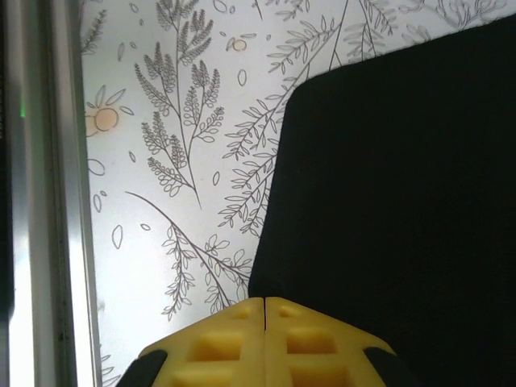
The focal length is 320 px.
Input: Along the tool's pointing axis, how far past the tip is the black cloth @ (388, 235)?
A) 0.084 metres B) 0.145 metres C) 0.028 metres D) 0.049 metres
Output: C
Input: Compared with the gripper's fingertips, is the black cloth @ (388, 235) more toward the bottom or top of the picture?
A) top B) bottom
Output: A
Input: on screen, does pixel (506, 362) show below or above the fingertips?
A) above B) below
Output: B
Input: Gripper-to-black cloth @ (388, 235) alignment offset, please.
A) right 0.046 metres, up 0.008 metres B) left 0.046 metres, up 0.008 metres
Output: A
